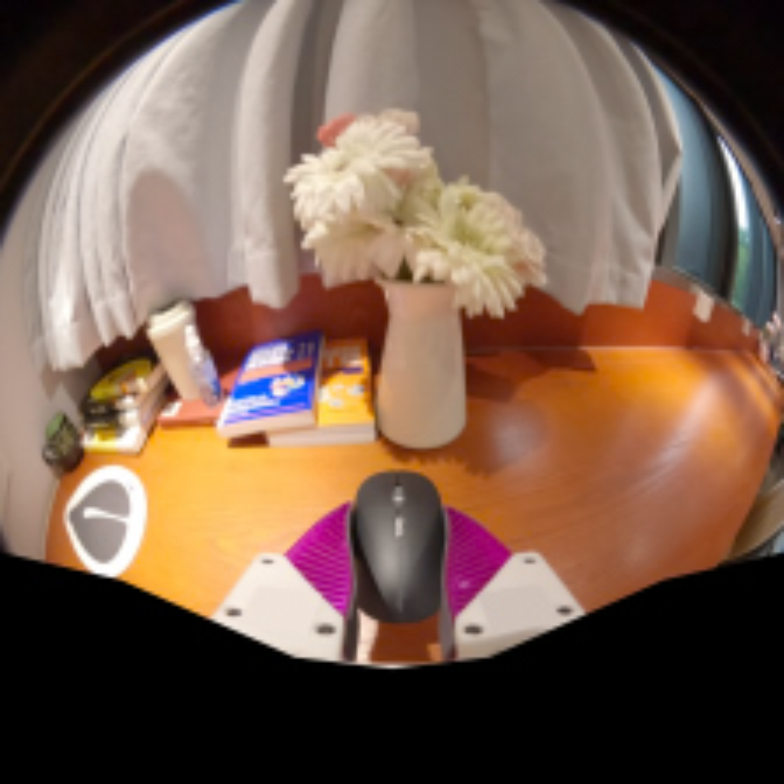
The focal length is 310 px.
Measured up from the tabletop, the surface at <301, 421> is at 4.8 centimetres.
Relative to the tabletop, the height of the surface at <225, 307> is 13.3 centimetres.
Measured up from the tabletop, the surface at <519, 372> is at 0.0 centimetres.
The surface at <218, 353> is 4.2 centimetres above the tabletop.
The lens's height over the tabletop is 31.1 centimetres.
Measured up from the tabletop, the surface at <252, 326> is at 8.8 centimetres.
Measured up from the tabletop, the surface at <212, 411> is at 2.4 centimetres.
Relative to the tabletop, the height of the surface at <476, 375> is 0.0 centimetres.
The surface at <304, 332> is 6.2 centimetres above the tabletop.
